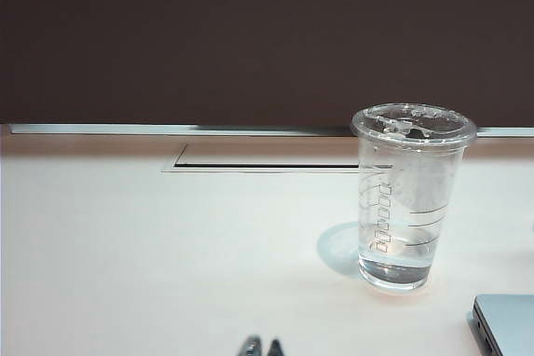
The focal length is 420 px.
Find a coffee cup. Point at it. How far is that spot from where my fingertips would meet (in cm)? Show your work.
Where the fingertips would meet: pixel (264, 355), depth ~ 9.5 cm
Coffee cup: pixel (410, 198), depth ~ 33.1 cm
Ahead = object depth - fingertip depth = 33.1 - 9.5 = 23.6 cm
Right of the fingertips ~ 9.1 cm
Down from the fingertips ~ -2.8 cm
Distance = sqrt(ahead**2 + right**2 + down**2) = sqrt(23.6**2 + 9.1**2 + (-2.8)**2) = 25.4 cm
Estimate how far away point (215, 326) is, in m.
0.334
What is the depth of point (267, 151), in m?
0.681
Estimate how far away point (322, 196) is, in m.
0.544
